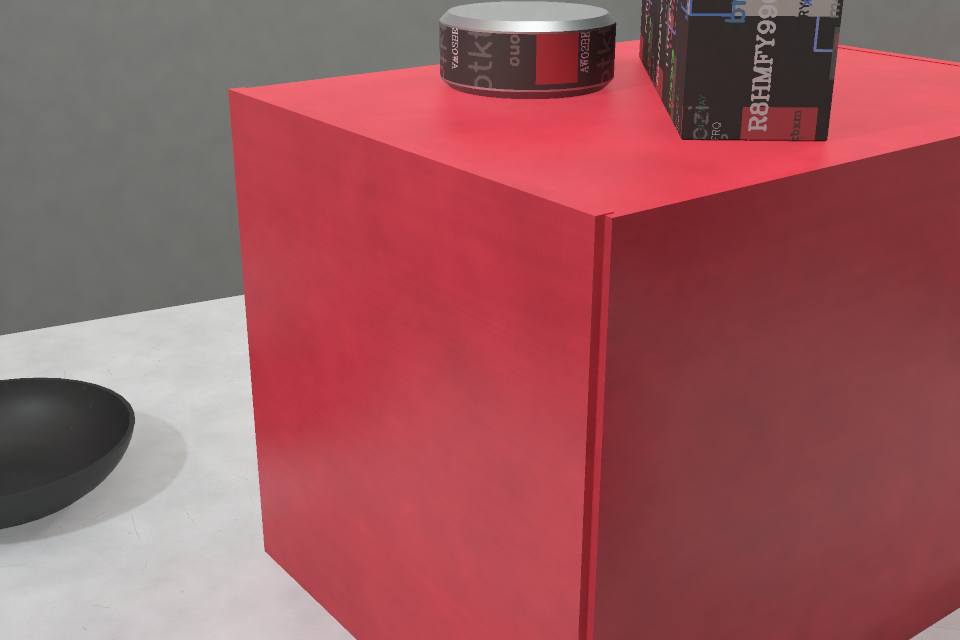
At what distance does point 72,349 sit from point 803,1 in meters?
0.667

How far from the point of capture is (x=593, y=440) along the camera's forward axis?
0.396 meters

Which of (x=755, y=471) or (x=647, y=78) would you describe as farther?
(x=647, y=78)

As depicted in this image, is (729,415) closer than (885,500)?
Yes

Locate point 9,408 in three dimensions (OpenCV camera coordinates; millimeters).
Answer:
(-309, 58, 764)

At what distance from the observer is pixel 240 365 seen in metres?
0.890

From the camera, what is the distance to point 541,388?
0.408 meters

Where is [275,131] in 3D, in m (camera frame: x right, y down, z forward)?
(-0.093, -0.085, 0.528)

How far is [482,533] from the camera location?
0.461m

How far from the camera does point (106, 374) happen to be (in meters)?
0.874

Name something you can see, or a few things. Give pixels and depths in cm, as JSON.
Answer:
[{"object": "can", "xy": [527, 49], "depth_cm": 52.6}]

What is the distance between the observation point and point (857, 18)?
3583 mm

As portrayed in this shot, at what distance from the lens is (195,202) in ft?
10.361

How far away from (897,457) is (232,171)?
9.232ft

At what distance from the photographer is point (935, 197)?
1.553 feet

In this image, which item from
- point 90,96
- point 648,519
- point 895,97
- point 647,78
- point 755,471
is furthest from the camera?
point 90,96

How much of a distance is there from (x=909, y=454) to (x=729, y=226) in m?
0.189
